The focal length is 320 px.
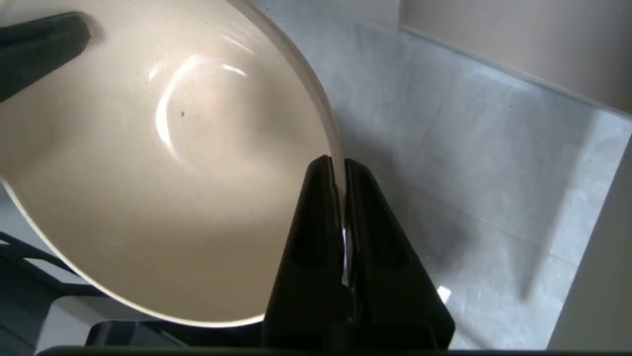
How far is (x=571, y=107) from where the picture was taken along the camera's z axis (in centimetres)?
56.8

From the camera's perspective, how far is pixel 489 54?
0.478m

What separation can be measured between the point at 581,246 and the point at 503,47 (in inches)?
15.57

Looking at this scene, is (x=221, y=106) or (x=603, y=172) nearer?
(x=221, y=106)

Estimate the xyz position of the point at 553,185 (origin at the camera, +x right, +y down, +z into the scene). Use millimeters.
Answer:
(435, 15, 588)

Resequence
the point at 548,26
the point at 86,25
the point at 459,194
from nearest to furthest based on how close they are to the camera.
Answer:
the point at 86,25 → the point at 548,26 → the point at 459,194

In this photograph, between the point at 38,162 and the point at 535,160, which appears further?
the point at 535,160

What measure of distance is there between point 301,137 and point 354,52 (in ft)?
1.832

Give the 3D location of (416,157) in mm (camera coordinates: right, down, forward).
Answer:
(200, -38, 641)

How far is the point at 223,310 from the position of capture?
15.0 centimetres

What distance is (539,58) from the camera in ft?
1.515

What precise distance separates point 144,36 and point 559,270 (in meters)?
0.738

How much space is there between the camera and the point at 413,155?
25.27 inches

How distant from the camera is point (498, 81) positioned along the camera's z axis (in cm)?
59.1

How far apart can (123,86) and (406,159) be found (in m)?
0.555

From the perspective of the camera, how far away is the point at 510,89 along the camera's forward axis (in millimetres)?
588

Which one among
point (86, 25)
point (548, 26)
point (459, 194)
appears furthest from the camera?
point (459, 194)

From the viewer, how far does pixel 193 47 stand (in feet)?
0.502

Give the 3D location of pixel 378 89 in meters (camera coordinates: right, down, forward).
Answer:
(0.127, -0.174, 0.644)

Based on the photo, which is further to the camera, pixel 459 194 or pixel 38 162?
pixel 459 194

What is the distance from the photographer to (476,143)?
0.612 m

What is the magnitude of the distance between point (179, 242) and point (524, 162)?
2.055ft

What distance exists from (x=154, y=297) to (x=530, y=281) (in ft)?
2.242
